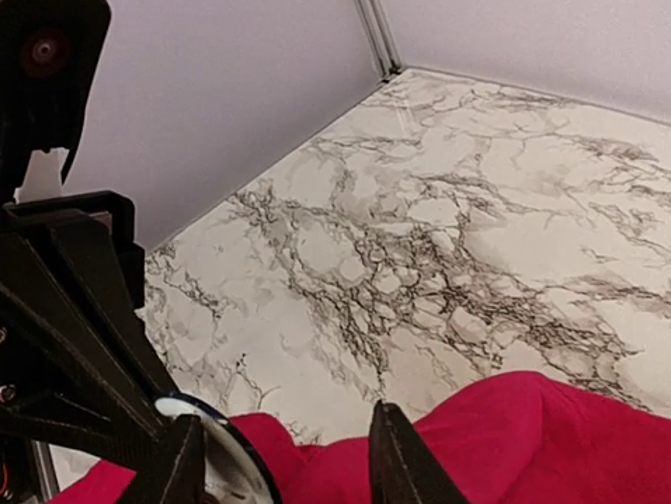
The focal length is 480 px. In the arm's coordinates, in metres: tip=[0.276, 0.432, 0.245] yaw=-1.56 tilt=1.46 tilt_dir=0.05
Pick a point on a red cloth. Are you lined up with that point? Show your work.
Red cloth: pixel (545, 452)
Where the gripper would land, going straight down: below the image
Gap right in the image ≈ 0.088 m
Gap up in the image ≈ 0.057 m
Image right, in the arm's axes = (cos(yaw), sin(yaw)) = (cos(-1.56), sin(-1.56)) = (0.011, -1.000)
Image up, in the arm's axes = (-sin(yaw), cos(yaw)) = (1.000, 0.011)
Move = gap right · image right + gap up · image up = 0.088 · (0.011, -1.000) + 0.057 · (1.000, 0.011) = (0.058, -0.087) m
New position = tip + move = (0.276, 0.432) + (0.058, -0.087) = (0.334, 0.345) m
Length of the move = √(0.058² + (-0.087)²) = 0.105 m
Lined up (within 0.02 m)? 0.105 ≥ 0.02, so no
